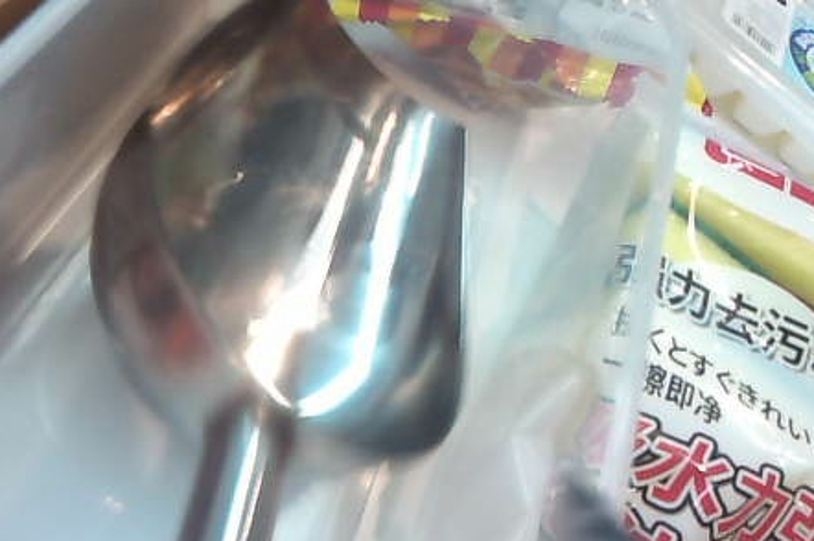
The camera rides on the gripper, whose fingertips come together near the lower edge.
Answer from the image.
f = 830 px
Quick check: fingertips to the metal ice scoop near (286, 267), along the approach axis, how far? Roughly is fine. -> 3 in
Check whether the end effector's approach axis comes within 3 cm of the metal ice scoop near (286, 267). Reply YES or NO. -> YES
